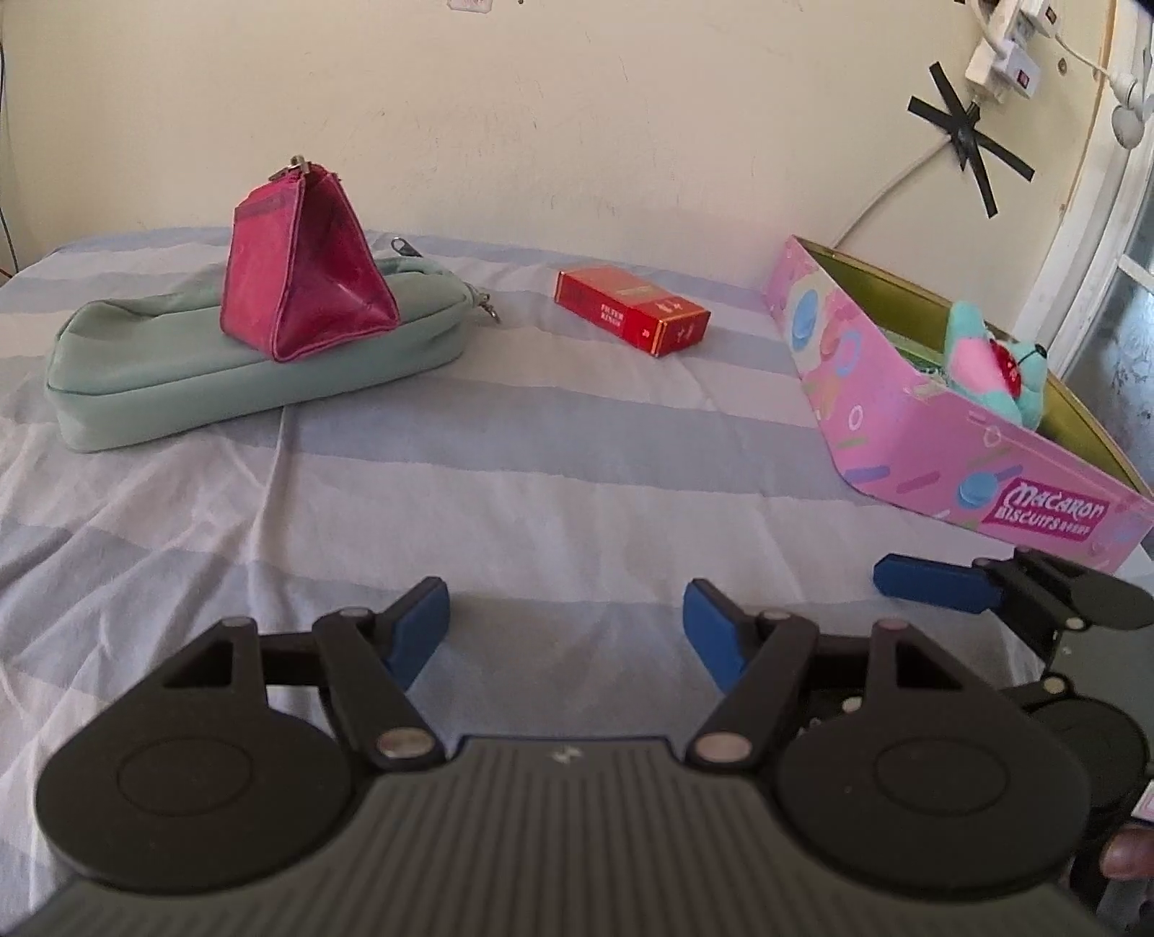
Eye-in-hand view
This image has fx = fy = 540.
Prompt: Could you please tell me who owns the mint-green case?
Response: I'm sorry, but the photo can't show who owns the mint-green case.

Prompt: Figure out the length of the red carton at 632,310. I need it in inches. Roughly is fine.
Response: about 4 inches

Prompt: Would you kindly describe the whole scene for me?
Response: A surface covered with a striped sheet stands against a cream-coloured wall, with a pink pouch resting on a mint-green case at the left and a small red box near the middle. At the right, an open pink box holds a plush toy, below a power strip and a cable held to the wall with black tape. Dark gripper parts with blue tips fill the foreground.

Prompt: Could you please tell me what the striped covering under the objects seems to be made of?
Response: It seems to be made of woven fabric.

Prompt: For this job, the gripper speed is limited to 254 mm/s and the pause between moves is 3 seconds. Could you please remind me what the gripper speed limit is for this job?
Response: The gripper speed limit for this job is 254 mm/s.

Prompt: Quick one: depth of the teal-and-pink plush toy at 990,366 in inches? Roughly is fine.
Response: about 10 inches

